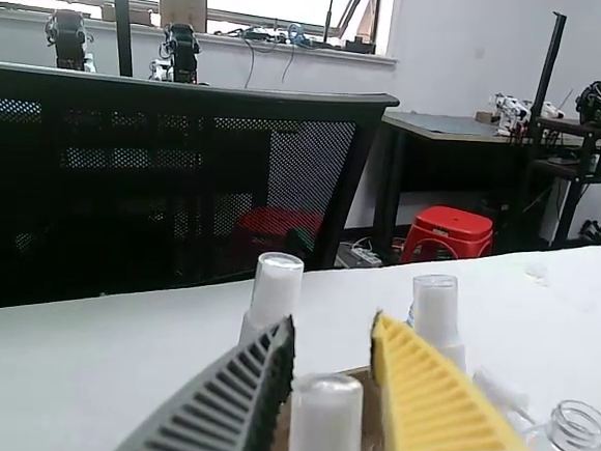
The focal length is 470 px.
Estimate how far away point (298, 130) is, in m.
0.556
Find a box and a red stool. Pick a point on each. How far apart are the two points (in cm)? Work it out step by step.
Box: at (182, 0), depth ≈ 183.1 cm
Red stool: at (461, 231), depth ≈ 186.9 cm
Gap in the image plane ≈ 142.2 cm
Depth gap = 186.9 - 183.1 = 3.8 cm
Straight-line distance = sqrt(gap in the image plane^2 + depth gap^2) = sqrt(142.2^2 + 3.8^2) = 142.3 cm
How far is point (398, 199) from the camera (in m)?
2.431
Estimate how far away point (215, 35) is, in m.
1.967
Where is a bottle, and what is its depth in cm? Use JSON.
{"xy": [567, 446], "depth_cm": 28.7}
